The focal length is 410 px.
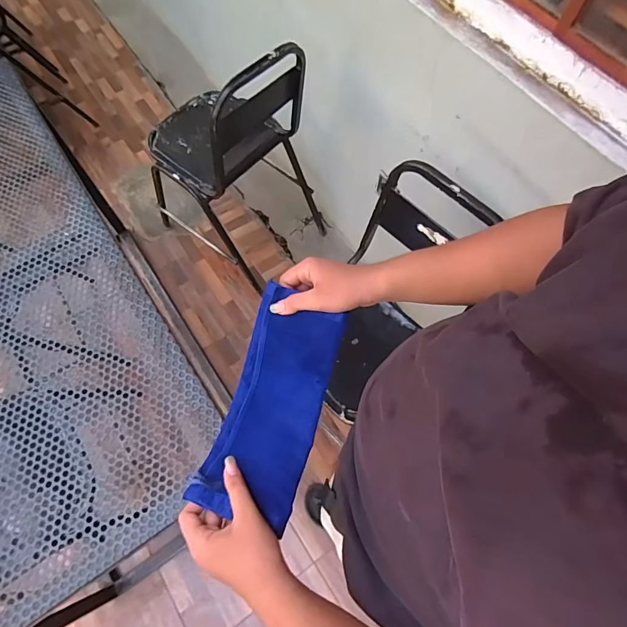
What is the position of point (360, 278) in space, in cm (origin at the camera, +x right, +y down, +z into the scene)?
(5.5, -4.1, 47.0)

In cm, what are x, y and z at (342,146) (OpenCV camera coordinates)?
(10.2, -58.0, 140.4)

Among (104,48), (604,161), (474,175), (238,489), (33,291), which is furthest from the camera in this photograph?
(104,48)

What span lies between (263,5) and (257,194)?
64.2cm

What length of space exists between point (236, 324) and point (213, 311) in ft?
0.349

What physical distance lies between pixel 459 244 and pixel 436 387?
20.3 centimetres

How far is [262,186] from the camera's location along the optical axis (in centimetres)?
163.6

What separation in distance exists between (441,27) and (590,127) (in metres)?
0.329

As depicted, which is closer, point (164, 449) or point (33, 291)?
point (164, 449)

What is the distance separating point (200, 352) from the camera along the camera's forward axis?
1.437 metres

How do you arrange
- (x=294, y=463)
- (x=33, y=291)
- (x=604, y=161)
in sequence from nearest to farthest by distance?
1. (x=294, y=463)
2. (x=604, y=161)
3. (x=33, y=291)

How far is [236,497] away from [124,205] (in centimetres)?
160.0

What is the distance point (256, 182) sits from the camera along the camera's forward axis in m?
1.640

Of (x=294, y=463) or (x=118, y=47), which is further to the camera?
(x=118, y=47)

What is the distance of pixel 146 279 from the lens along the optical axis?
150.1cm

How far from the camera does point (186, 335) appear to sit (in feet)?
4.781

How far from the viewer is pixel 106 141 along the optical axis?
1.844m

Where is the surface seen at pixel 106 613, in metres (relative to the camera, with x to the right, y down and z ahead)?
(-0.586, 0.851, 1.149)

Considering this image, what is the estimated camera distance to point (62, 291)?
0.774 meters

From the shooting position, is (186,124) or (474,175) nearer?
(474,175)

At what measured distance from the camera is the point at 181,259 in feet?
5.270

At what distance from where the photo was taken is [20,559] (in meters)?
0.600

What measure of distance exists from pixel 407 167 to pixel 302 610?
0.728m
